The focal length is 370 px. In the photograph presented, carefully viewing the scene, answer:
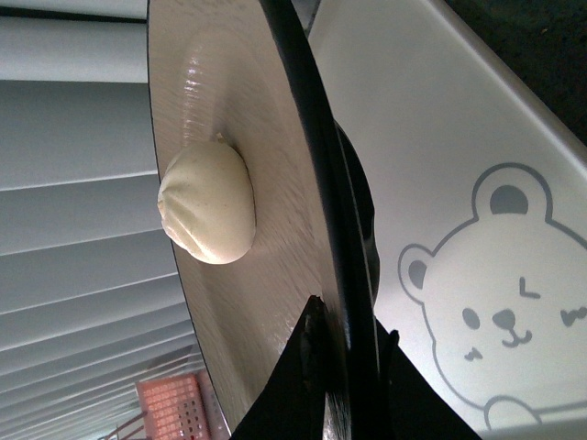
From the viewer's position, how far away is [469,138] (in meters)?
0.15

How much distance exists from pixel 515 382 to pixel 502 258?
5.3 centimetres

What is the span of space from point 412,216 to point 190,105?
5.11 inches

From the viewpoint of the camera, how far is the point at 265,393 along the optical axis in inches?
2.56

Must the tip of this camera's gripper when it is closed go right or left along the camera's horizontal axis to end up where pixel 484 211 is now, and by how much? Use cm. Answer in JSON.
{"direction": "right", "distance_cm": 7.4}

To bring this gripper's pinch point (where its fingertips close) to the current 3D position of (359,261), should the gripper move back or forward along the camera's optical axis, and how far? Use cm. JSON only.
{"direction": "back", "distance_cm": 3.8}

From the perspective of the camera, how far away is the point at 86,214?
1.326 ft

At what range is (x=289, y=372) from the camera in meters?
0.07

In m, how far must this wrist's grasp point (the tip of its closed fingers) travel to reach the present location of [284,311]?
0.05

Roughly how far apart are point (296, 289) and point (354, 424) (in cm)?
6.7

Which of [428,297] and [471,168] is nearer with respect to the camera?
[471,168]

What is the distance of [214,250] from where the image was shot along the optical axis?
155 millimetres

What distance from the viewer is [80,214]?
40.1 cm

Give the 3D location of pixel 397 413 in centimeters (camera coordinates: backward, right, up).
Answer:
(-6.1, 1.7, -3.2)

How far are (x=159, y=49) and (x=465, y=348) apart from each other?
0.689ft

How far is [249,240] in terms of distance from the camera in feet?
0.53

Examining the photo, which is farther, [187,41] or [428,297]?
[428,297]

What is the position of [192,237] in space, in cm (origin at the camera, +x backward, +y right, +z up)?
(-15.3, -4.3, -0.6)

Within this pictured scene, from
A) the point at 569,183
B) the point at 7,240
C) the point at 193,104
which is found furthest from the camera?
the point at 7,240

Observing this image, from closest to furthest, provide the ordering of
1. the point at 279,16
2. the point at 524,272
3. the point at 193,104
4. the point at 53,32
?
1. the point at 279,16
2. the point at 524,272
3. the point at 193,104
4. the point at 53,32

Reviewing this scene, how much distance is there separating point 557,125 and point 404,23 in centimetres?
8.6

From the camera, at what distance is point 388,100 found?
19.3cm

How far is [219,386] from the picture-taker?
0.749 feet

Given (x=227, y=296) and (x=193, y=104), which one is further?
(x=227, y=296)

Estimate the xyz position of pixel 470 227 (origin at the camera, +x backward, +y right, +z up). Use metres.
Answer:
(-0.163, 0.079, -0.002)

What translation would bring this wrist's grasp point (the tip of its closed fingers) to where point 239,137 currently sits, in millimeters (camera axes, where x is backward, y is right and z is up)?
(-55, -31, 59)

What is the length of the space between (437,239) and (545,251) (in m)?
0.05
